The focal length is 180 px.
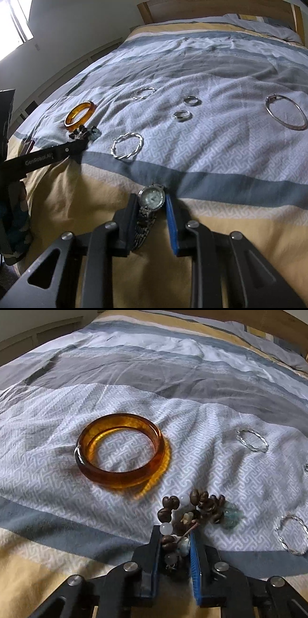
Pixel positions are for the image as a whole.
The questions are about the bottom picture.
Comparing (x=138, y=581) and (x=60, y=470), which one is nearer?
(x=138, y=581)

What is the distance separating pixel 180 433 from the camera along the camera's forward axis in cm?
16.8

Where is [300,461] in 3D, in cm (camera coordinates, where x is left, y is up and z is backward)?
(-17.2, 0.9, -16.7)

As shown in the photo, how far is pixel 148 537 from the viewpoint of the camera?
0.333 ft

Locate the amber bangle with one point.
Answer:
(120,453)

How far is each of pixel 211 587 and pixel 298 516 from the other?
0.390 feet

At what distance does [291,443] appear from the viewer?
18.7 centimetres

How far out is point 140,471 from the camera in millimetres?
128

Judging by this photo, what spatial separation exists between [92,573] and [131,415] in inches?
5.33

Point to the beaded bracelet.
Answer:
[192, 510]

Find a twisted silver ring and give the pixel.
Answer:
(251, 440)

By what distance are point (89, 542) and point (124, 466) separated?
6.2 centimetres

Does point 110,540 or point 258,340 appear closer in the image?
point 110,540

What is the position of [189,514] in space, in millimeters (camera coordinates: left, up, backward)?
(-21, -31, -109)

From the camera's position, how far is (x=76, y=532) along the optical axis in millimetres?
98

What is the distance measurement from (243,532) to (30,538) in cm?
14.2

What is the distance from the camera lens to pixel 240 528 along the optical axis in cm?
11.0

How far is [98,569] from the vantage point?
0.086 m

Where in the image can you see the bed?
(23, 550)

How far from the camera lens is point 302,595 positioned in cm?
7.1

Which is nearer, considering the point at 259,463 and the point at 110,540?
the point at 110,540
